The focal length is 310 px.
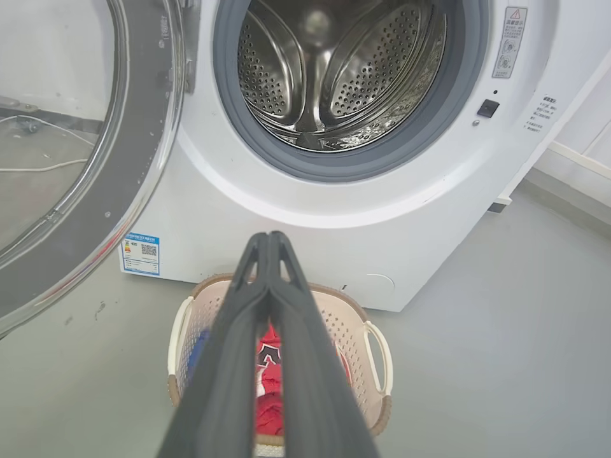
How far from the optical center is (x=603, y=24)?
35.7cm

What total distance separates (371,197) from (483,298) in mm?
579

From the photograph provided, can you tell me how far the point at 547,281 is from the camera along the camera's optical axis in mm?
1034

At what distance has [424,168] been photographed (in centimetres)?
49.5

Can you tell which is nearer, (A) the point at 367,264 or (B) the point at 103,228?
(B) the point at 103,228

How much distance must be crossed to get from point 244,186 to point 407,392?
0.495m

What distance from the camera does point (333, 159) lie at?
493 mm

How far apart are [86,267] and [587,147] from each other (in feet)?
6.819

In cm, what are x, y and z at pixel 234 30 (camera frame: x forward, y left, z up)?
(35.6, 8.4, 23.5)

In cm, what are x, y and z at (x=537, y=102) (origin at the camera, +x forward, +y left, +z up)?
(41.4, -30.1, 16.5)

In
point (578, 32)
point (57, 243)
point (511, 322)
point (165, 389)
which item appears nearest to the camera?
point (57, 243)

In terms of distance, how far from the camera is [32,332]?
0.487m

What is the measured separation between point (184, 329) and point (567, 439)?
768mm

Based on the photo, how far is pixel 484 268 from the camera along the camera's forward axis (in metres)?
0.997

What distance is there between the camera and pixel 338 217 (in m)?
0.538

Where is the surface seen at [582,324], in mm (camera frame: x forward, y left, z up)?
(912, -780, -270)

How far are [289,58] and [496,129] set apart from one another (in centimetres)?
47.4

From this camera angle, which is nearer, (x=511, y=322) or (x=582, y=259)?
(x=511, y=322)

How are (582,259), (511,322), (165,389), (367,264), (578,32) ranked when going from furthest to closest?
(582,259) > (511,322) > (367,264) > (165,389) > (578,32)

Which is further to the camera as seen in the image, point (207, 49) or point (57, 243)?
point (207, 49)

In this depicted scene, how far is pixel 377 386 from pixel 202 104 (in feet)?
1.511

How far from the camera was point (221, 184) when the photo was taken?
1.567 feet

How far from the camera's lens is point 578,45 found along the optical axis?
37.1 centimetres
